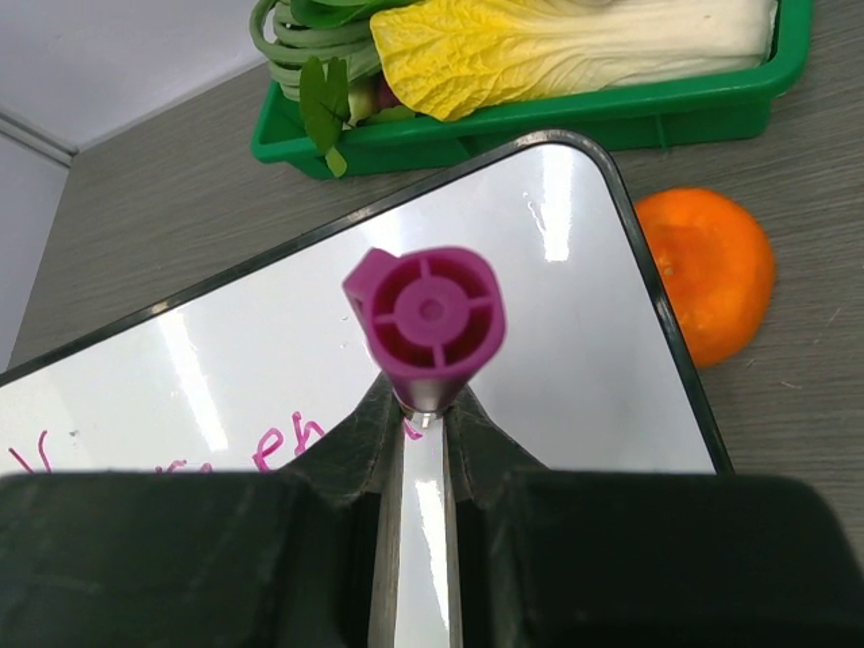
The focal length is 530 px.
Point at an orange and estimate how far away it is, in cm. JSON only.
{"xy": [712, 255], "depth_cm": 23.0}
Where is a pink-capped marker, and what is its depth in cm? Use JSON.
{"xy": [427, 307], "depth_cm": 6.1}
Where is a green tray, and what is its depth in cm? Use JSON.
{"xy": [718, 107], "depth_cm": 26.4}
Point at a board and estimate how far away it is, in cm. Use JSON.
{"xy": [238, 370], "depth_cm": 22.2}
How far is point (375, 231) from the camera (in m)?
0.20
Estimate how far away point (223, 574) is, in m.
0.03
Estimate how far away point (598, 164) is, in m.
0.18
